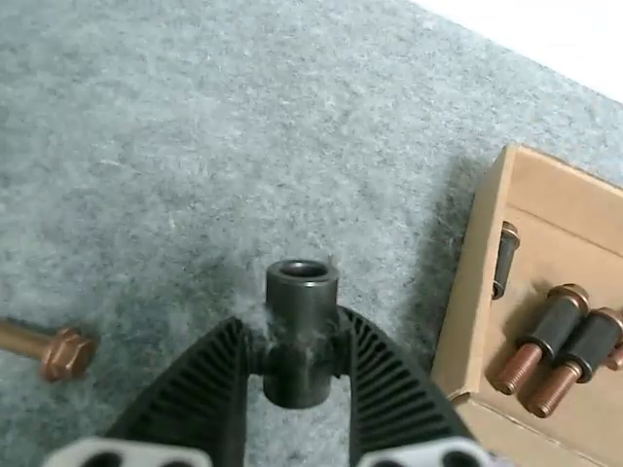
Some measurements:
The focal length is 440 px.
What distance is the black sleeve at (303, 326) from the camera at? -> Approximately 11.0 cm.
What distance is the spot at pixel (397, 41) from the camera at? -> Approximately 35.8 cm.
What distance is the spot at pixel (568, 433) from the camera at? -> Approximately 19.4 cm.
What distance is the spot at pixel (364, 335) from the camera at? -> Approximately 11.5 cm.
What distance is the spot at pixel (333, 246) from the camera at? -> Approximately 22.4 cm.
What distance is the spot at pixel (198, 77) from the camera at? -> Approximately 27.6 cm.
